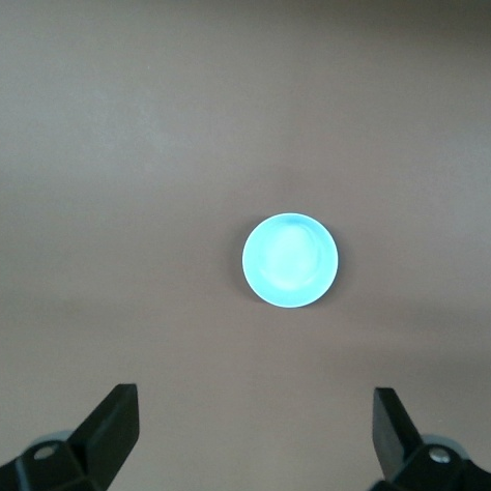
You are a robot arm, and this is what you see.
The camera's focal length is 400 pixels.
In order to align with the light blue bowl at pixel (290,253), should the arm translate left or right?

To reach the light blue bowl, the hand has to go right.

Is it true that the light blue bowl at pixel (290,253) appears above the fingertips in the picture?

Yes.

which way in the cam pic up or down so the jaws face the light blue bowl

To be aimed dead at the light blue bowl, I should move in my camera view up.

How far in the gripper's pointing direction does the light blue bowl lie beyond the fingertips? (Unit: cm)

Measured along the approach axis, the fingertips are short of the light blue bowl by 38.4 cm.

